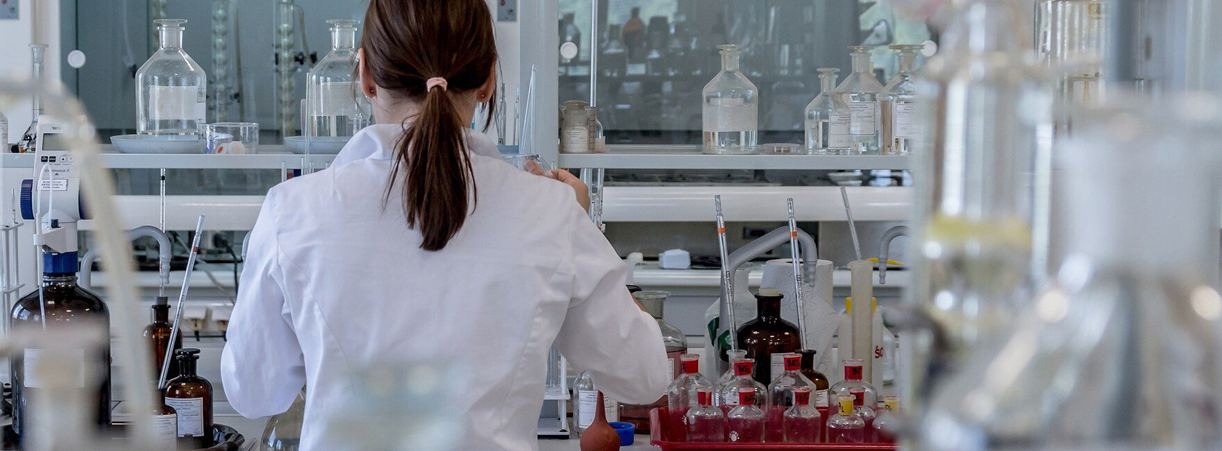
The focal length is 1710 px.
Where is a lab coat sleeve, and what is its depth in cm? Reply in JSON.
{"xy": [263, 332], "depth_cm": 221.0}
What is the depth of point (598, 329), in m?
2.267
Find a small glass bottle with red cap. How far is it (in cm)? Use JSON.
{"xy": [684, 393], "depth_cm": 267.4}
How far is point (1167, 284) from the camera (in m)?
1.204
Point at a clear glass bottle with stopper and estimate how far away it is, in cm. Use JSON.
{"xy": [336, 87], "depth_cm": 278.1}
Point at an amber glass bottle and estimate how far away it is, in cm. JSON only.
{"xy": [59, 316], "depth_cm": 257.0}
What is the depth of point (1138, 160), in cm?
119.9
